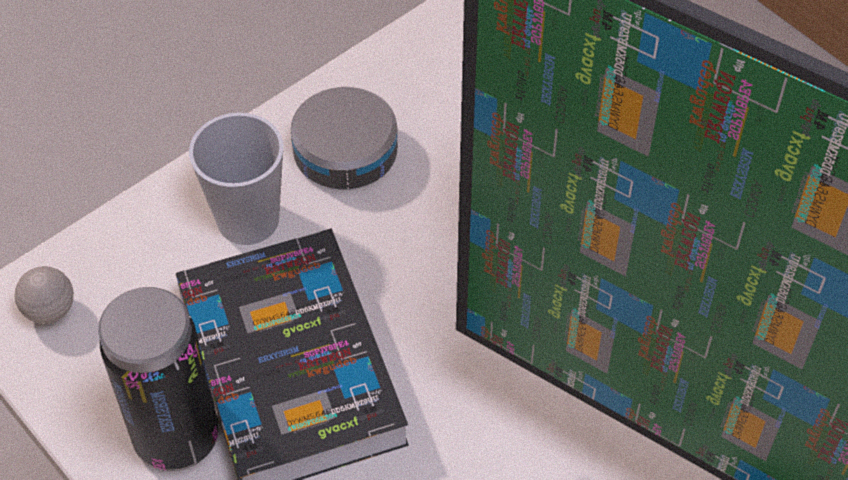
Could a parallel gripper set to 2 centimeters close around the ball? no
I'm wondering whether the can is less wide than 20 centimeters. yes
What width must the gripper clear to close on the cup (cm)? Leave out the unit. 6.2
Give an estimate of the overall length of the cup. Give it in cm. Leave out the unit. 10.3
What's the straight distance from the ball at pixel (44,294) over to the book at pixel (292,360) (cm)? Leave out the unit. 19.1
What's the range from the camera to the cup (cm)? Leave out the unit. 117.1
